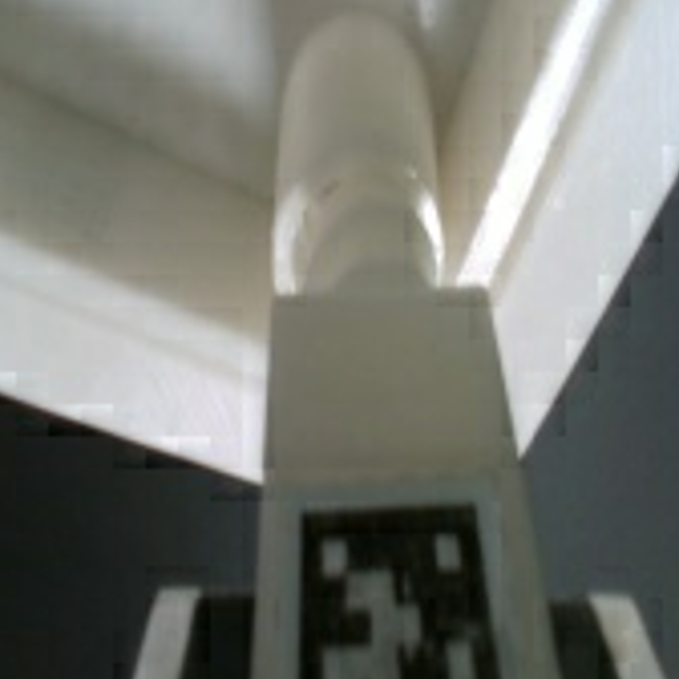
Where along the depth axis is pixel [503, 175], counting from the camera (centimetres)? Roughly 11.1 cm from the viewpoint.
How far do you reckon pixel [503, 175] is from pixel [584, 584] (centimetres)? Somewhere around 14.0 cm.
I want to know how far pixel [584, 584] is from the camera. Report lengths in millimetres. Close to 223 mm.
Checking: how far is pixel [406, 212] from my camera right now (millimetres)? About 94 mm from the camera.
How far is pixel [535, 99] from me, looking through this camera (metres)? It's about 0.104 m away.
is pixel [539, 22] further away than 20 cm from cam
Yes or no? No.
